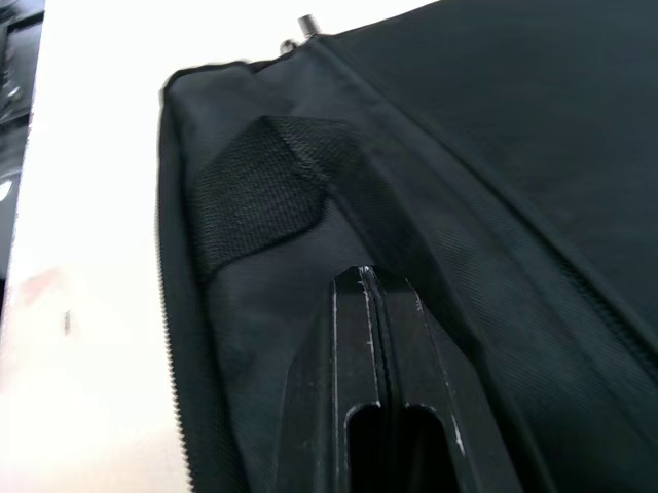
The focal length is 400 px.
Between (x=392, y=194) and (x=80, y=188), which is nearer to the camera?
(x=392, y=194)

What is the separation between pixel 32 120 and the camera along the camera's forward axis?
0.240m

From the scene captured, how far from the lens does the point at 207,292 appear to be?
111 millimetres

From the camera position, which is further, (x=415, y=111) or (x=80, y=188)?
(x=80, y=188)

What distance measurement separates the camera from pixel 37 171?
20.9 cm

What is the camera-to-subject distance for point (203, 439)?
0.083m

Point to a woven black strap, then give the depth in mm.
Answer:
[258, 189], 122 mm

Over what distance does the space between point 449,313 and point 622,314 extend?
38 millimetres

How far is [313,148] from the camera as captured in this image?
12.5 cm

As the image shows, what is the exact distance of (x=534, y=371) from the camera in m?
0.084

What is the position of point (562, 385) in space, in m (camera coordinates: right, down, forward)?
(0.049, 0.029, 0.083)

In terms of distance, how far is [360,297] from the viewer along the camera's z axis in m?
0.075

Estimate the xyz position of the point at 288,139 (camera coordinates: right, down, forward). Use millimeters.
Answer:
(-12, -33, 127)

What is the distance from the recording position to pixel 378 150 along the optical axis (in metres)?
0.127

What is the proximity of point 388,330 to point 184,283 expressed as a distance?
0.065 meters

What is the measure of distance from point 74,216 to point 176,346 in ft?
0.405

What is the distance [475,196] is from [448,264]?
1.09 inches

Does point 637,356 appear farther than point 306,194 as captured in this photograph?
No
